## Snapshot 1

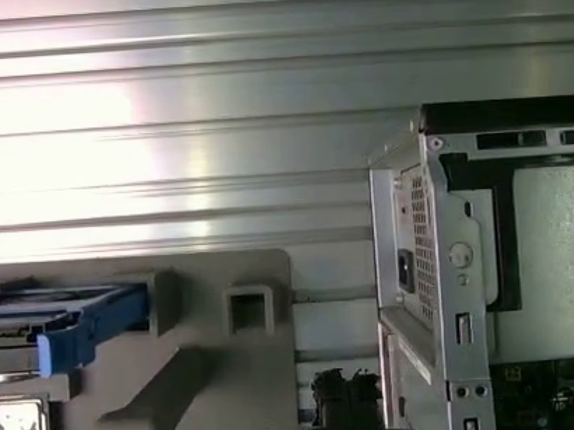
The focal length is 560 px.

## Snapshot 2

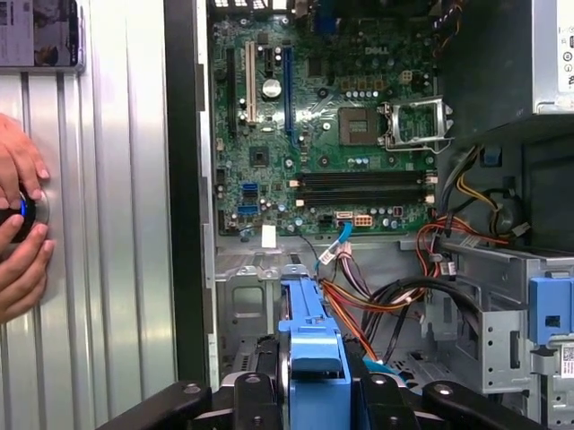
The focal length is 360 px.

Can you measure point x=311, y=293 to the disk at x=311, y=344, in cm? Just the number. 7.0
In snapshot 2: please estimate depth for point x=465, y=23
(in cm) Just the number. 33.8
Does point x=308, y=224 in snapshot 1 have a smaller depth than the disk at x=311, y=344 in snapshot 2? Nope.
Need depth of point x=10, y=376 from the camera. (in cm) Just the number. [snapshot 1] 22.4
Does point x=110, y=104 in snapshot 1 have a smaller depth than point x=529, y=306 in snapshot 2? Nope.
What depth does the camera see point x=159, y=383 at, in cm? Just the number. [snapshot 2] 41.2
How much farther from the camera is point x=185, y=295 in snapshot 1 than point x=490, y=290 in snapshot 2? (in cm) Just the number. 7.2
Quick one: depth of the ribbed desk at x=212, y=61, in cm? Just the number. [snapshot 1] 37.6
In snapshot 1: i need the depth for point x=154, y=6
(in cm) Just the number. 37.8
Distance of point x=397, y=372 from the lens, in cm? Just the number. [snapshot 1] 32.4
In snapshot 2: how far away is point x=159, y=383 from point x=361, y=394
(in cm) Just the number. 37.7
